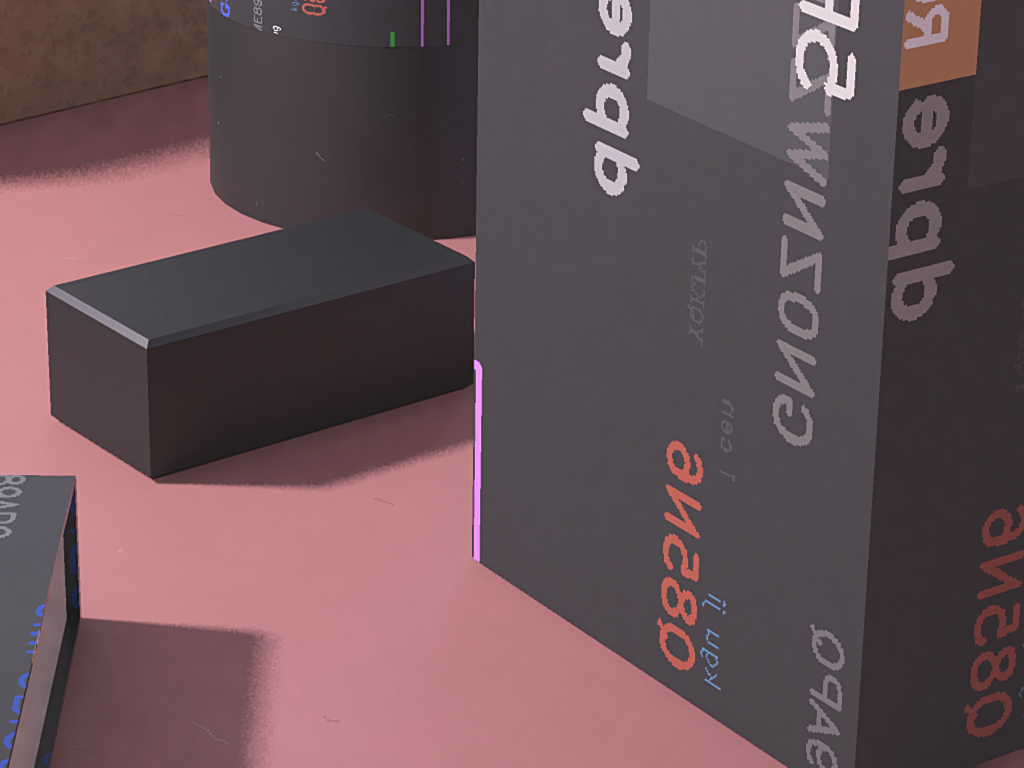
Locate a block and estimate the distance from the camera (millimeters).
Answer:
(259, 340), 550 millimeters

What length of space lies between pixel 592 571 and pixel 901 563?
0.216ft

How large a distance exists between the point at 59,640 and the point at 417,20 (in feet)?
0.614

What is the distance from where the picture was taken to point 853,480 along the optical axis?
434 mm

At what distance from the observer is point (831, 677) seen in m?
0.448

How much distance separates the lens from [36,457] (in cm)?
55.4

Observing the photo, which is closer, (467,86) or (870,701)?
(870,701)

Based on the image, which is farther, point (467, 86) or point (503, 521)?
point (467, 86)

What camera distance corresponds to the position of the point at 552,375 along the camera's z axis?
48.9cm

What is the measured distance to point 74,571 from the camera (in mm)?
495

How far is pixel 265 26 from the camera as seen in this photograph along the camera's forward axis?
64.3 centimetres

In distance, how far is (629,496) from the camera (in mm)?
479

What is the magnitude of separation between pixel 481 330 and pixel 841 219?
92 mm

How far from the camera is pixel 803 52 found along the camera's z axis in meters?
0.424

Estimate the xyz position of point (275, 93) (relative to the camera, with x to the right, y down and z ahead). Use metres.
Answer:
(-0.046, -0.057, 0.647)

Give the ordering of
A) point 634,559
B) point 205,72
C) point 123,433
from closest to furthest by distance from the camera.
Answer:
point 634,559, point 123,433, point 205,72

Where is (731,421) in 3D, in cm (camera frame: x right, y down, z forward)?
(3.0, 0.5, 45.4)
